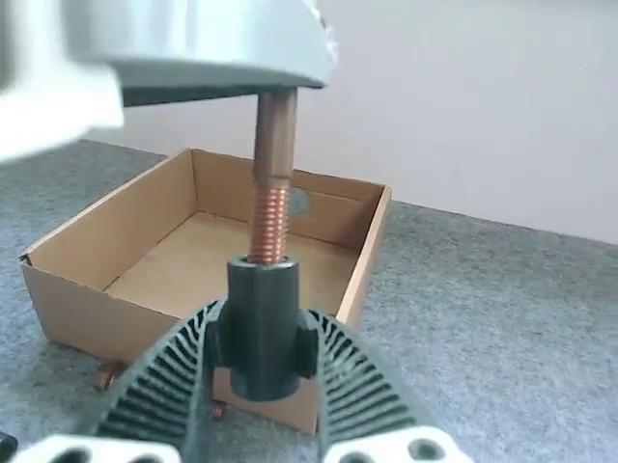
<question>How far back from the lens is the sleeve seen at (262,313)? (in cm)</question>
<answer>10.8 cm</answer>
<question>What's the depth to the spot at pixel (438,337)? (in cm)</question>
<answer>30.6 cm</answer>
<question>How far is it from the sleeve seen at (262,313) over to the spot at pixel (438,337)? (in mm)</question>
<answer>228 mm</answer>
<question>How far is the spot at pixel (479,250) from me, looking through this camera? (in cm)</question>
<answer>40.0 cm</answer>
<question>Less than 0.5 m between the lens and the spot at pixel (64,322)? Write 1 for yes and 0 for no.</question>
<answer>1</answer>
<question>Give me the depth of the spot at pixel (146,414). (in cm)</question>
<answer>8.3 cm</answer>
